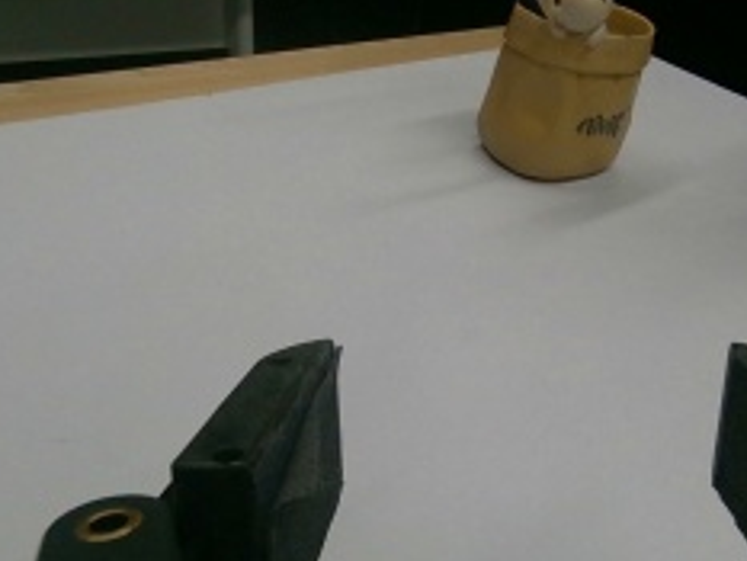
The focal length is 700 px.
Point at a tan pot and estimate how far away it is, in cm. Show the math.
Location: (553, 123)
Opposite edges: (496, 68), (628, 108)
Span in the image = sqrt((628 - 496)^2 + (108 - 68)^2) = 138 px
Actual span ≈ 7.3 cm
Depth = focal length * actual span / span in the image = 700 * 7.3 / 138 = 37.0 cm
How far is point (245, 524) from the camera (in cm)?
7.0
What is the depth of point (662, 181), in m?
0.408
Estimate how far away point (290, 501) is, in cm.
7.9
